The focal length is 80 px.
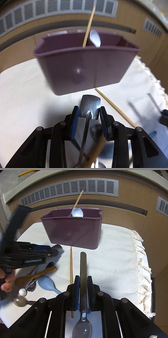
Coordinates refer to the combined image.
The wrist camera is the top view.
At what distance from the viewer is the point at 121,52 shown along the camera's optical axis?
0.112 meters

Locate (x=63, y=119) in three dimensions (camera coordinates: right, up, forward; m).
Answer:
(-0.038, -0.065, 0.135)

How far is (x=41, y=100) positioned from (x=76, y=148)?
4.75 inches

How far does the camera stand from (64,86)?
0.472 feet

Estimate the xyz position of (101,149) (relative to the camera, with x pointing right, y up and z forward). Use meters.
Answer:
(0.028, -0.113, 0.101)

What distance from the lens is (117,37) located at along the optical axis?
0.523 feet

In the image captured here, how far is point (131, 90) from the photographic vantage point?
0.598 ft

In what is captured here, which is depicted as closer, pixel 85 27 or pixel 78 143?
pixel 78 143

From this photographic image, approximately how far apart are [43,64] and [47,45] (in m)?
0.066

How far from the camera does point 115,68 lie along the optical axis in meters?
0.144

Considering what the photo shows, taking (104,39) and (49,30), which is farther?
(49,30)

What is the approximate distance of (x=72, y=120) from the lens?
0.082 m

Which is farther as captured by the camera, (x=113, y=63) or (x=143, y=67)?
(x=143, y=67)

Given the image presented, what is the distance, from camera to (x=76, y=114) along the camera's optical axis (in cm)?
9.9

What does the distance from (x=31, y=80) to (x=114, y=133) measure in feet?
0.725

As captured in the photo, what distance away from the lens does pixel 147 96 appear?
0.171 metres

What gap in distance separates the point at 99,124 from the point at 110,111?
0.117 feet

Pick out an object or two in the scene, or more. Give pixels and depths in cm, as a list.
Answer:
- small metal spatula [91, 105]: 12.6 cm
